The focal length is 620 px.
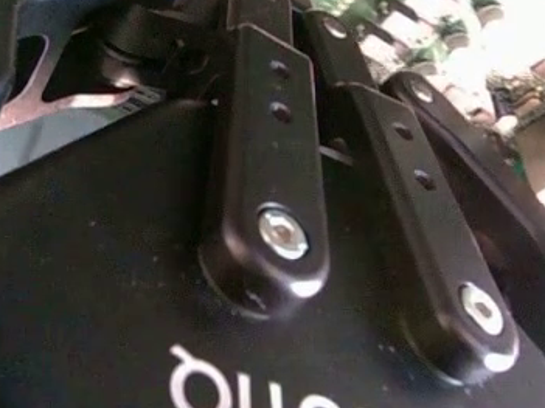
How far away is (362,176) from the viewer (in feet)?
0.292

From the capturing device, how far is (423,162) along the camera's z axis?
0.091 m

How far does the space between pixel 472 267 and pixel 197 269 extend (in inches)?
1.36

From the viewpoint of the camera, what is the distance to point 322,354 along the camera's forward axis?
6.4 centimetres

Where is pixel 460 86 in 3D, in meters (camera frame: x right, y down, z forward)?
(0.061, -0.039, 0.211)

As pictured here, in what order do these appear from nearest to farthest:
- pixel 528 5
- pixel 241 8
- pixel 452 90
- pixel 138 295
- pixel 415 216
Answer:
pixel 138 295
pixel 415 216
pixel 241 8
pixel 528 5
pixel 452 90

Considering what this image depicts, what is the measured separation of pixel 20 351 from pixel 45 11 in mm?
54

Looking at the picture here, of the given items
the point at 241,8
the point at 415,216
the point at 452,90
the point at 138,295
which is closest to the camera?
the point at 138,295

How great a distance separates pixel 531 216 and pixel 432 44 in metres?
0.108

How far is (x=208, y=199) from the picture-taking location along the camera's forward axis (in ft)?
0.225

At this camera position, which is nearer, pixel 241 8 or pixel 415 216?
pixel 415 216

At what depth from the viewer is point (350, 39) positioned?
11.9cm

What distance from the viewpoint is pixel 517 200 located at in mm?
106

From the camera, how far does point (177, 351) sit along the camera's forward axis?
0.056m

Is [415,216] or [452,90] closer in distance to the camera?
[415,216]

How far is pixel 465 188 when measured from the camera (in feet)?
0.355

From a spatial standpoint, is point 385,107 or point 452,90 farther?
point 452,90

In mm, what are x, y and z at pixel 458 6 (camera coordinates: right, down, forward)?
(55, -58, 186)

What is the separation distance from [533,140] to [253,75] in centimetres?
16.3

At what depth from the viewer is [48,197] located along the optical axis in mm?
61

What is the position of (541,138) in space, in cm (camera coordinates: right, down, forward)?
(8.9, -2.2, 21.8)
